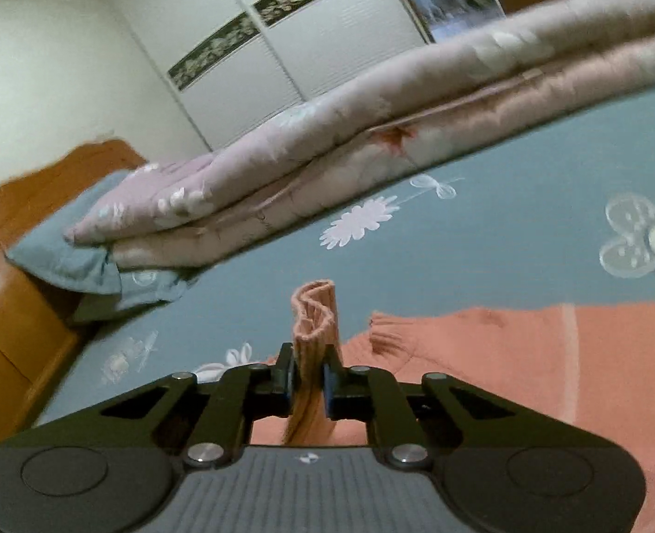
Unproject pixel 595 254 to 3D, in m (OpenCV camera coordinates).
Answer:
(0.253, -0.013, 0.251)

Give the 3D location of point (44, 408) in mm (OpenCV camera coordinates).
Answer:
(-750, 378, 628)

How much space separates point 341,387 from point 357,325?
271mm

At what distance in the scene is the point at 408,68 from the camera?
509 mm

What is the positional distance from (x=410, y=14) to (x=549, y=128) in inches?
64.08

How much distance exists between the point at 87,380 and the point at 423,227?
788mm

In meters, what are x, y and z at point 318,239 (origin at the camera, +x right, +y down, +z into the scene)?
(-0.015, -0.045, 0.583)

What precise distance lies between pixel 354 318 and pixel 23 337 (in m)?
0.917

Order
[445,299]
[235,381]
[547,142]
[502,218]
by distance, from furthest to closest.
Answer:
1. [547,142]
2. [502,218]
3. [445,299]
4. [235,381]

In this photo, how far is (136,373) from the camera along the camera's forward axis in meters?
0.534

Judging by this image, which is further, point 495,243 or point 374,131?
point 374,131

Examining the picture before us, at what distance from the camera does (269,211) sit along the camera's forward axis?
67.4 centimetres

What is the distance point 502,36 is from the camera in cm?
44.0

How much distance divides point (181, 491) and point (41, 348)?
3.384 feet

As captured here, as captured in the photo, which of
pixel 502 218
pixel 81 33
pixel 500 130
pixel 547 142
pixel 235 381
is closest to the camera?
pixel 235 381

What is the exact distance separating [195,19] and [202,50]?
0.228 meters

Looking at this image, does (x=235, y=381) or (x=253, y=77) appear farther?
(x=253, y=77)

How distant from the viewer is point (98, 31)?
145.0 centimetres

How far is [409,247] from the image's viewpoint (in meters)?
0.423

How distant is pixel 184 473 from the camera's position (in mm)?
49

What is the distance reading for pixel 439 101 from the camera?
0.526 meters

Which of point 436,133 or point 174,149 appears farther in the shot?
point 174,149

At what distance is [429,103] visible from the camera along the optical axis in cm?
53.2
